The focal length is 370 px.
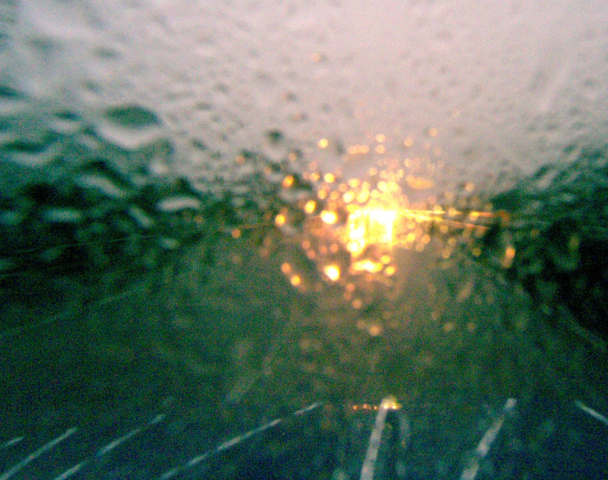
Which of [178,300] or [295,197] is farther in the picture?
[295,197]

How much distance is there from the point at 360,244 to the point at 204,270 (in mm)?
7252

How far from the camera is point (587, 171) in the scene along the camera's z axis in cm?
3245

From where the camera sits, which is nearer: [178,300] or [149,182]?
[178,300]

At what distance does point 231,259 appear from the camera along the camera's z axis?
1421 cm

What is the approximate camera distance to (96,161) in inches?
845

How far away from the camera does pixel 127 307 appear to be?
7914 millimetres

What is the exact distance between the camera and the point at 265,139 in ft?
159

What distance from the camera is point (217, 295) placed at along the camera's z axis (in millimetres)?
8276

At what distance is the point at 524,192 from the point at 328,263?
5375cm

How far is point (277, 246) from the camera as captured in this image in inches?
711

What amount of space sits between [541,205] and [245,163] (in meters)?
37.5

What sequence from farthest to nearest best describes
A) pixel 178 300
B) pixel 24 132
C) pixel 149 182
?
1. pixel 149 182
2. pixel 24 132
3. pixel 178 300

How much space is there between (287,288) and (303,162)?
135 ft

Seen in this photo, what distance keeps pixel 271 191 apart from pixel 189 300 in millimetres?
38233

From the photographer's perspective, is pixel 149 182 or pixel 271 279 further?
pixel 149 182

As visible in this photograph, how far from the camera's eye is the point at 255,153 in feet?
165

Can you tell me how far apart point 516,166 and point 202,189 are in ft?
153

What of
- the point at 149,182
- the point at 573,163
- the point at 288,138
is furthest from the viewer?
the point at 288,138

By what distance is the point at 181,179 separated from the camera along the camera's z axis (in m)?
23.6

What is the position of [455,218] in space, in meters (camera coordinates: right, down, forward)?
(8.41, -1.13, 19.46)

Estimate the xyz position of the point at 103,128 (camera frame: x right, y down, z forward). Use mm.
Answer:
(-10174, -5955, 22140)

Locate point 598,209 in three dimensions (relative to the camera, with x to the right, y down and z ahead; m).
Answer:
(27.24, -2.64, 29.75)
